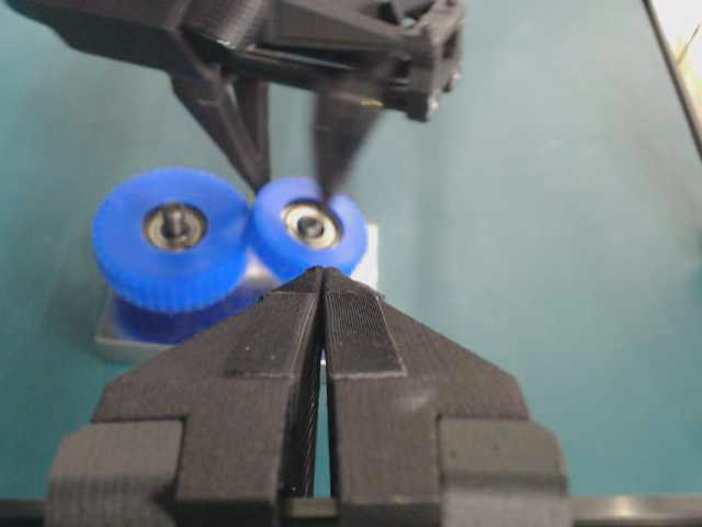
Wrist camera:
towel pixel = Can't see any towel
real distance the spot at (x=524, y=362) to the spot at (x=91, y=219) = 27.9 centimeters
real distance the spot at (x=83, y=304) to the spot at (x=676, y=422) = 34.6 centimeters
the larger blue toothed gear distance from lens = 36.0 centimeters
